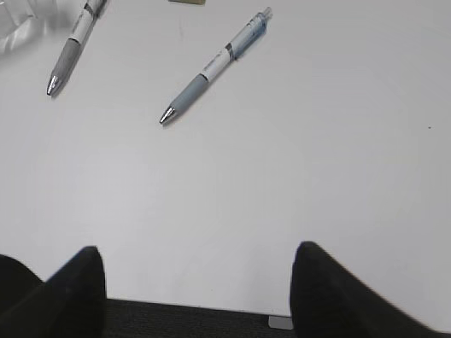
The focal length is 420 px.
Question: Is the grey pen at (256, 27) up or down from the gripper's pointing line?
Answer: It's up in the gripper's frame.

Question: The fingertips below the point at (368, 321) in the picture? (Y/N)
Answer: N.

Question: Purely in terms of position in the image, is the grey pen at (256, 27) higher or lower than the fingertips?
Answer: In the image, the grey pen at (256, 27) appears higher than the fingertips.

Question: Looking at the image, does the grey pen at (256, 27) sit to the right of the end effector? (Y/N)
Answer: Y.

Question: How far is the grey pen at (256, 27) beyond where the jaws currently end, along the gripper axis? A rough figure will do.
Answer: Around 29 centimeters forward.

